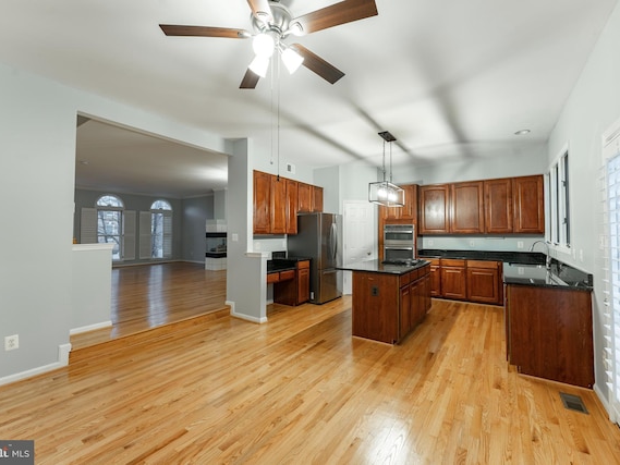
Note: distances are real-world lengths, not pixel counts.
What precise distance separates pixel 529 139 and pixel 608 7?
303cm

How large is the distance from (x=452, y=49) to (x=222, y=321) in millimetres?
4236

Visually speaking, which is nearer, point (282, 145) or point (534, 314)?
point (534, 314)

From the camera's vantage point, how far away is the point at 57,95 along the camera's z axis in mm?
2775

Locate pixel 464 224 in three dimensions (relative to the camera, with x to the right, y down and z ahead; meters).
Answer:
(3.09, -0.15, 5.72)

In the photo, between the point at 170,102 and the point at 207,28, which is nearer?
the point at 207,28

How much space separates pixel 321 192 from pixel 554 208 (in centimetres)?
399

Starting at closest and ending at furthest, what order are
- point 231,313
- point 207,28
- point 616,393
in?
point 207,28 → point 616,393 → point 231,313

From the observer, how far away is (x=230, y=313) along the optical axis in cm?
454

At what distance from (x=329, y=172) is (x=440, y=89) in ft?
11.3

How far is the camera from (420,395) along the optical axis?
7.66 feet

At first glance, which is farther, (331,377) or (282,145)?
(282,145)

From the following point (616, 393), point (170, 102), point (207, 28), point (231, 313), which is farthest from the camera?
point (231, 313)

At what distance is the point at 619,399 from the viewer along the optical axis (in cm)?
186

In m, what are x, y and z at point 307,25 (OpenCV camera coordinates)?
(-0.01, -1.18, 1.61)

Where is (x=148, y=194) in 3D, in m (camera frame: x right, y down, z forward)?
(-6.09, -1.43, 10.66)

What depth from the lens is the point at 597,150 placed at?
2266 mm

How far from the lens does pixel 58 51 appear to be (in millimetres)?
2321

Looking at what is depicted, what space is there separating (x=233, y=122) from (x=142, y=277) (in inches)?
233

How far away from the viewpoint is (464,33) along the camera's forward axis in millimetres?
2092

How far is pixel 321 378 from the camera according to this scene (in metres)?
2.61

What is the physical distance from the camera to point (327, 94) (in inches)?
119

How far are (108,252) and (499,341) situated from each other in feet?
17.0
